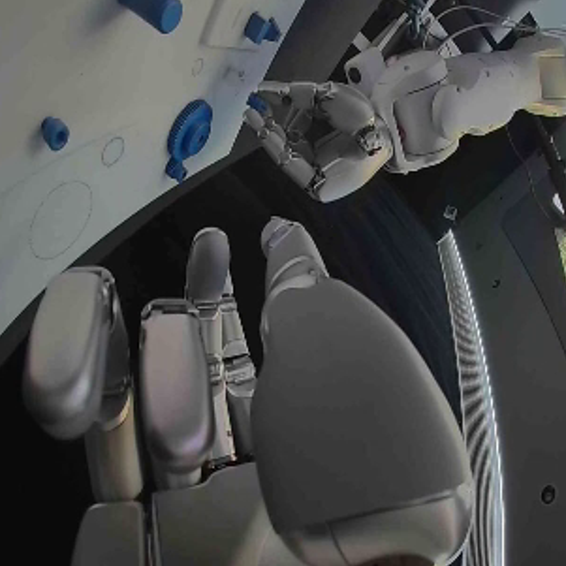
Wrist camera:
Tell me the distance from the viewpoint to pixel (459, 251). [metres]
About 2.78 meters from the camera.
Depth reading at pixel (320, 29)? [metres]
The depth is 0.37 meters.
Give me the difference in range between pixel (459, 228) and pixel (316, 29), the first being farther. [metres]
By about 2.58 meters.
